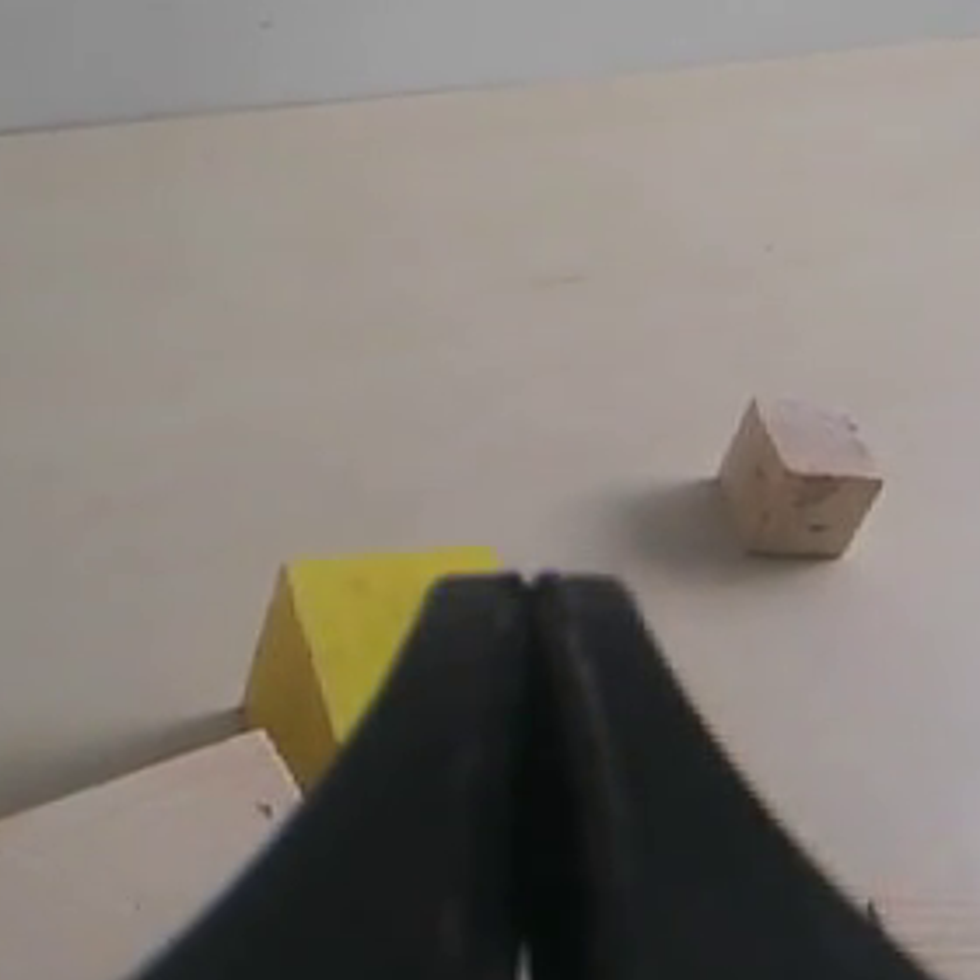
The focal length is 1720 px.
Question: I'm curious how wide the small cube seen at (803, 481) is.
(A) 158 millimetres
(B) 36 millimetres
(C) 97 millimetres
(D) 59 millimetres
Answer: D

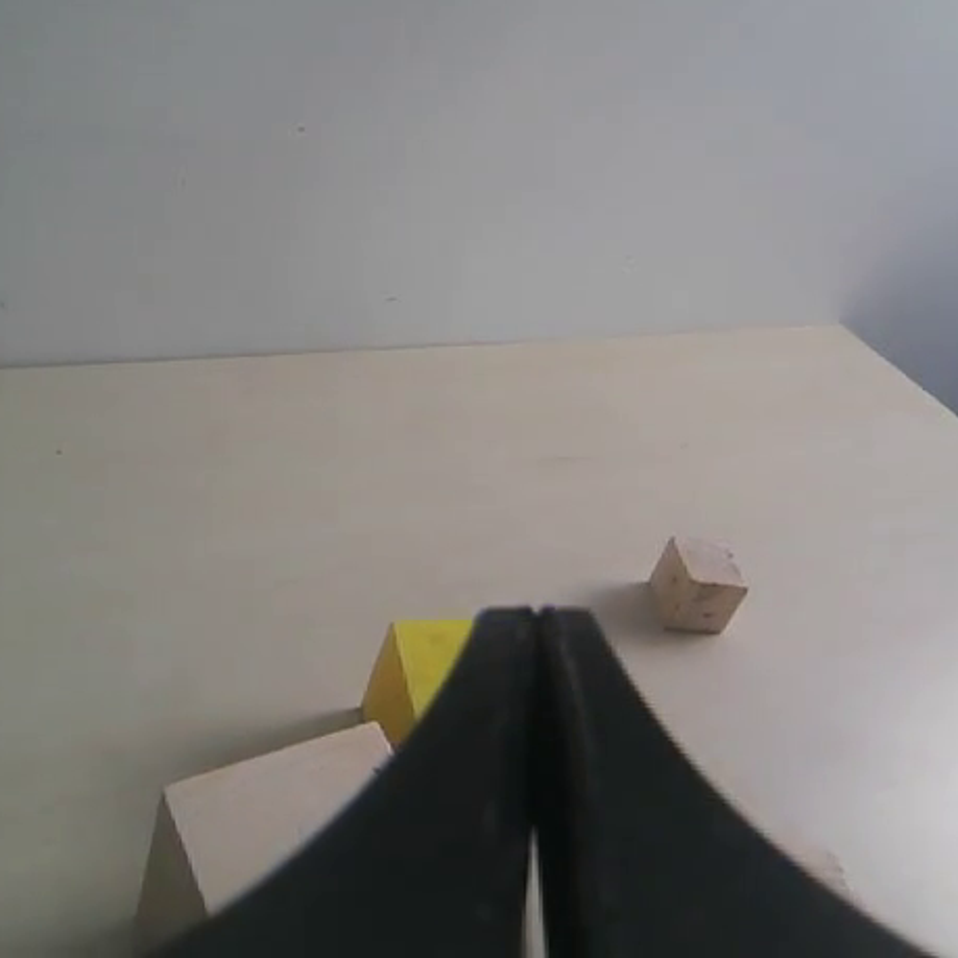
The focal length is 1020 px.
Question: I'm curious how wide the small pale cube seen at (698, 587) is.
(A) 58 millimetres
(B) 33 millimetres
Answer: A

